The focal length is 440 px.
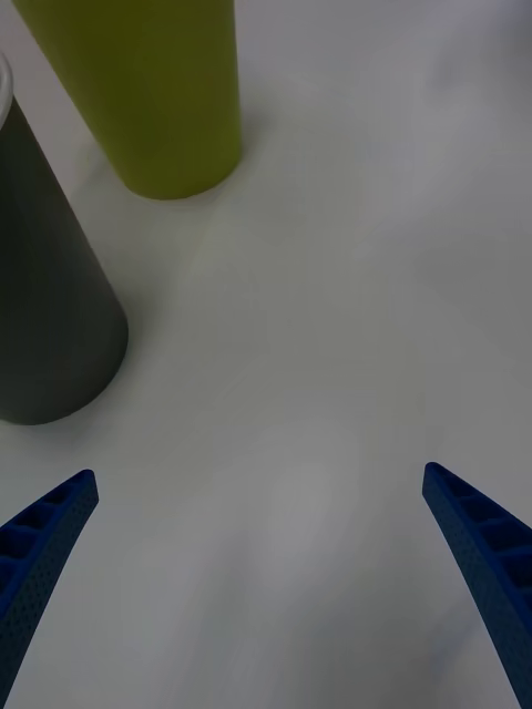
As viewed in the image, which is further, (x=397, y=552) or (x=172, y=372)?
(x=172, y=372)

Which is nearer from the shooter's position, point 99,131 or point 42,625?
point 42,625

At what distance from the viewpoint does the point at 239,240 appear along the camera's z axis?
456 millimetres

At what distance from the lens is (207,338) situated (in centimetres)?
40.5

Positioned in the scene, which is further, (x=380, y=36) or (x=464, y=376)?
(x=380, y=36)

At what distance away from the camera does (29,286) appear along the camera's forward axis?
259 millimetres

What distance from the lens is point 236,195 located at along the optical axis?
1.600 feet

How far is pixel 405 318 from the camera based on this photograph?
395 millimetres

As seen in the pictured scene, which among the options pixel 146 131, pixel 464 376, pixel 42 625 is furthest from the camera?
pixel 146 131

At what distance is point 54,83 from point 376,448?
67.8cm

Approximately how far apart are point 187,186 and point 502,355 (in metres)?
0.35

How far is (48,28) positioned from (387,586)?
1.568 ft

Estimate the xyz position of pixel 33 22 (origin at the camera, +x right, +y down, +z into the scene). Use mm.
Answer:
(-175, -254, 329)

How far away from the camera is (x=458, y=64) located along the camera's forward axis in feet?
1.83

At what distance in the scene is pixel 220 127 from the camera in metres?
0.42

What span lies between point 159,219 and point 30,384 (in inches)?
9.51

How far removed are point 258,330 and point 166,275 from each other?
0.12 m

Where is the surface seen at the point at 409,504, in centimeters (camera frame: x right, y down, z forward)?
(10.8, 11.0, 32.3)

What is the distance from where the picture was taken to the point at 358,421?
0.36 m

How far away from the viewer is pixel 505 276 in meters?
0.41

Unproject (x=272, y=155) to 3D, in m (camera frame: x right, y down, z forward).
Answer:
(0.009, -0.238, 0.514)

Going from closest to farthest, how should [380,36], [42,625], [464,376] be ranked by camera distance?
1. [42,625]
2. [464,376]
3. [380,36]

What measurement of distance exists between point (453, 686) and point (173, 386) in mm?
293
